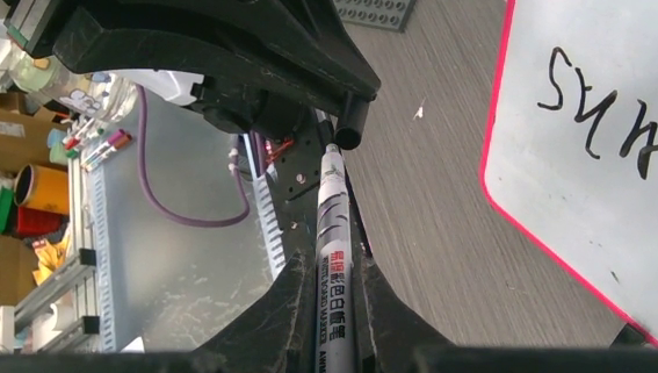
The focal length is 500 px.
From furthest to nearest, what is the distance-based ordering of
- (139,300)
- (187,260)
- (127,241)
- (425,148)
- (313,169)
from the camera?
(127,241), (139,300), (187,260), (313,169), (425,148)

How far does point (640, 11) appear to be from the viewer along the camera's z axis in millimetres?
236

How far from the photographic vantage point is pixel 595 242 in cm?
31.9

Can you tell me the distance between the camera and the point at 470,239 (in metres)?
0.43

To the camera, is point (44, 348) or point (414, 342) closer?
point (414, 342)

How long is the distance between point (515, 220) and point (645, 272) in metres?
0.11

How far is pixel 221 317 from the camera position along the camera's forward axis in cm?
61.0

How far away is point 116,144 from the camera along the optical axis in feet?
2.85

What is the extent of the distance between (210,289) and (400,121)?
0.32 m

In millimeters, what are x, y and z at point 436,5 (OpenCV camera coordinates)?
(110, -183, 510)

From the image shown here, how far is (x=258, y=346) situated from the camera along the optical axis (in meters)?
0.08

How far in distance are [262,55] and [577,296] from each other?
305mm

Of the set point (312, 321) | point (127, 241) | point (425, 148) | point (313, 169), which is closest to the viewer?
point (312, 321)

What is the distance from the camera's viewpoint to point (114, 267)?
0.80 m

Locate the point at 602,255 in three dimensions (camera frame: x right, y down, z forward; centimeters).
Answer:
(17.9, 4.5, 31.8)

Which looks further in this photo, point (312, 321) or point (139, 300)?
point (139, 300)

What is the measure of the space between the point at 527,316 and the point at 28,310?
911 mm

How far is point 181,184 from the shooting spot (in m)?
0.73

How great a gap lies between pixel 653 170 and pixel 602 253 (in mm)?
78

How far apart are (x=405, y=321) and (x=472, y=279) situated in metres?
0.35

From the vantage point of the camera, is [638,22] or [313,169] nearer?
[638,22]

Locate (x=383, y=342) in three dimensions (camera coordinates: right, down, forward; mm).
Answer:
(9, 25, 81)

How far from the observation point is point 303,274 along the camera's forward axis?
0.12 meters
